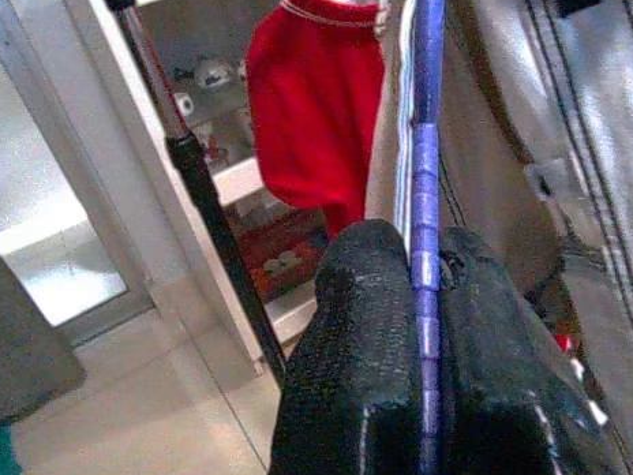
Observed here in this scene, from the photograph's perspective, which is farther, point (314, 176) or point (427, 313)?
point (314, 176)

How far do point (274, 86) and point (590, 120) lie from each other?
18.65 inches

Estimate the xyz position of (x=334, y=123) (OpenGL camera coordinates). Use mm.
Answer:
(20, 127, -612)

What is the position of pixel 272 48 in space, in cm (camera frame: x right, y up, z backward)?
(-4.8, 20.4, -59.4)

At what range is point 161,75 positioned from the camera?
0.469 m

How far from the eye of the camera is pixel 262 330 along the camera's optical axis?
0.623 m

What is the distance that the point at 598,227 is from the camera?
19.3cm

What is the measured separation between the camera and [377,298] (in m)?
0.070

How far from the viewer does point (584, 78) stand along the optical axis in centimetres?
17.7

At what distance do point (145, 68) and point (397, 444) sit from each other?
0.456 m

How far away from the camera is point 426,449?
0.211 feet

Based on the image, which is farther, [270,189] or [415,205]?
[270,189]

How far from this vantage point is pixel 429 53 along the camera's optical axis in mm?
94

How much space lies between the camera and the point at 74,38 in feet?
3.595

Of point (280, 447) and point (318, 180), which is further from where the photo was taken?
point (318, 180)

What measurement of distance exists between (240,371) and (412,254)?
3.803ft

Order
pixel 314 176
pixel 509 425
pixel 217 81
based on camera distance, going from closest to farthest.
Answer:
pixel 509 425, pixel 314 176, pixel 217 81

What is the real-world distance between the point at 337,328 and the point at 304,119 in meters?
0.575

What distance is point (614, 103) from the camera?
6.95 inches

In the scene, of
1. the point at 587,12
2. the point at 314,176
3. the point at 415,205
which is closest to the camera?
the point at 415,205

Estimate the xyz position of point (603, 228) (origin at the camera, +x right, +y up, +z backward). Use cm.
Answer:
(10.4, 0.3, -19.3)

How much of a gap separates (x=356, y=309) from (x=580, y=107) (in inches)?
5.87

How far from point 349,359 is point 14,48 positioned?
125.6 centimetres
